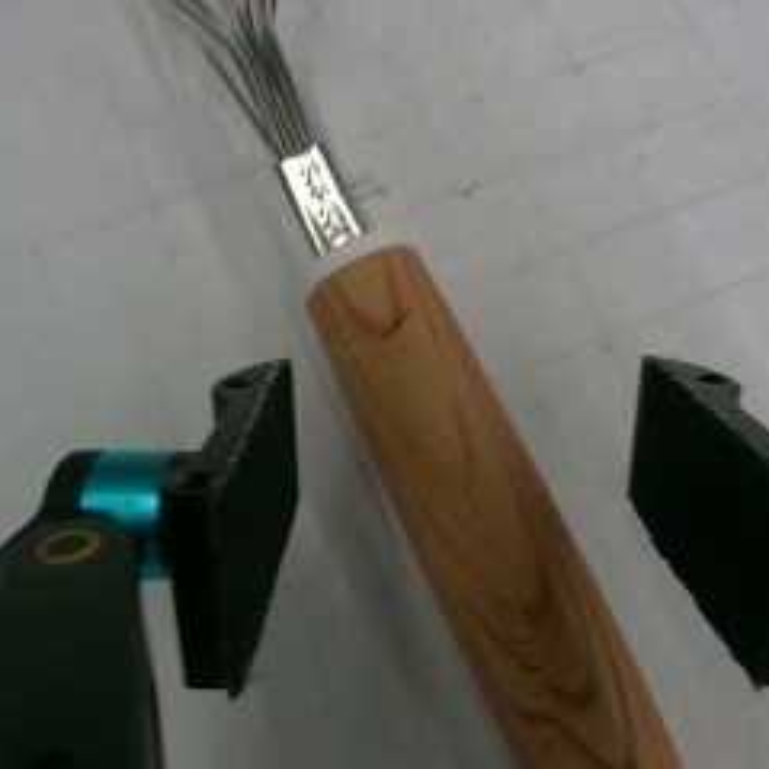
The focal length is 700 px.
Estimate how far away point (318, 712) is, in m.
0.11
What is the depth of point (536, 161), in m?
0.14
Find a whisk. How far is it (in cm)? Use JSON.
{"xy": [469, 517], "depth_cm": 10.1}
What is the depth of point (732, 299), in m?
0.14
